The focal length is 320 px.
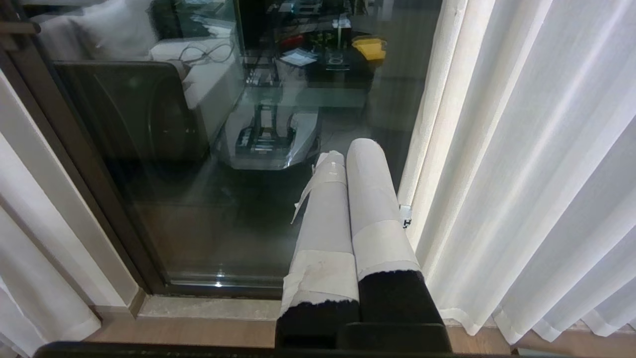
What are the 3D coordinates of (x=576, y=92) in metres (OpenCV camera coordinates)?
(0.455, -0.161, 0.556)

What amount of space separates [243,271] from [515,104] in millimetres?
986

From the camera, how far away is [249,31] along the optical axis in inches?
24.21

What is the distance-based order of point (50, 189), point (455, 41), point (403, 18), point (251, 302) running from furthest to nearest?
point (251, 302)
point (50, 189)
point (403, 18)
point (455, 41)

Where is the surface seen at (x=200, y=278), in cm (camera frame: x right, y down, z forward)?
(-45.2, 35.9, 118.9)

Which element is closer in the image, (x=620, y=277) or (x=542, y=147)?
(x=542, y=147)

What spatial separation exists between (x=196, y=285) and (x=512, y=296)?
112.8 centimetres

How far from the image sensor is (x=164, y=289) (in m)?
1.191

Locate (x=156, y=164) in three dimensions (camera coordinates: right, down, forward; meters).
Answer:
(-0.439, -0.049, 0.844)

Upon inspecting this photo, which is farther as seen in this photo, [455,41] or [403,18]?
[403,18]

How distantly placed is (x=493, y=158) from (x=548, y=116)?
0.404 ft

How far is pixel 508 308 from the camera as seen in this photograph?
43.81 inches

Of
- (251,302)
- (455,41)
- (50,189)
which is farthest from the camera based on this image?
(251,302)

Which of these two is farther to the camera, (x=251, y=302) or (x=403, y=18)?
(x=251, y=302)

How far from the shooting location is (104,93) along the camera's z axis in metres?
0.710

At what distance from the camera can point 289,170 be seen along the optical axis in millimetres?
846

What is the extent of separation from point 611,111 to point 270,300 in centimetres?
112.3

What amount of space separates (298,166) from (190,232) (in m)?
0.458

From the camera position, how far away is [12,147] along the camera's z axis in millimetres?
700

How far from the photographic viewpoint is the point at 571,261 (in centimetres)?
85.3

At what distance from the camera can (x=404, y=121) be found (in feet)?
2.370

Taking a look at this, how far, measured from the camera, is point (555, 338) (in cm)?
119.0
